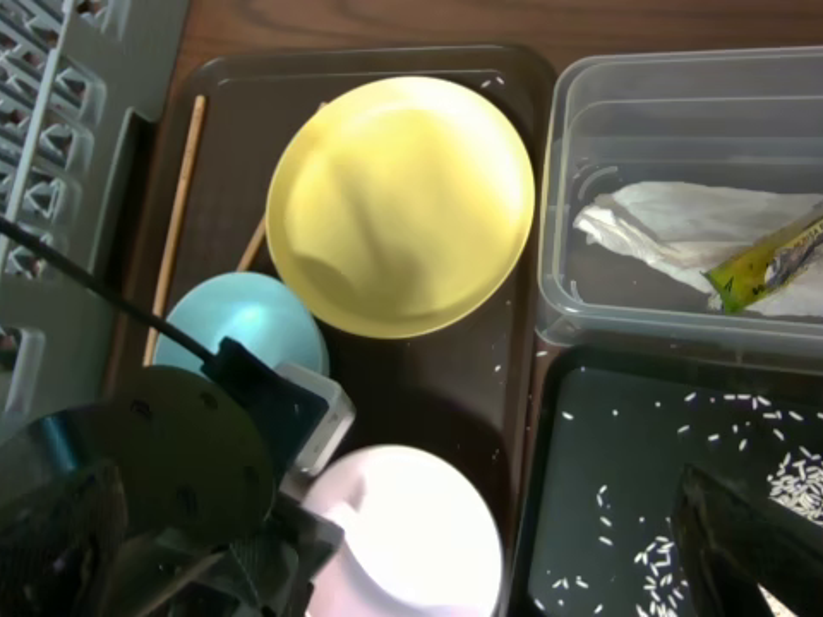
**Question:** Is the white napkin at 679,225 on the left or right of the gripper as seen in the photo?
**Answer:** right

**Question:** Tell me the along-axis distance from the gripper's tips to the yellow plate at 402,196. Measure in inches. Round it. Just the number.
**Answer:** 12

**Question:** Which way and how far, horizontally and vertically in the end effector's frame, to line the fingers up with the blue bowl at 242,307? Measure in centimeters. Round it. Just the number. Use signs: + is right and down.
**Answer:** (-10, 8)

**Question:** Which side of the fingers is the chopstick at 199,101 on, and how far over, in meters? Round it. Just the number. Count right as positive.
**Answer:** -0.16

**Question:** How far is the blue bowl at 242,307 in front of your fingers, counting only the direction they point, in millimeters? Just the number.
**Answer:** 265

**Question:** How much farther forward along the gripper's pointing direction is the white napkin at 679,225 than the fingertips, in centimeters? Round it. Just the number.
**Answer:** 24

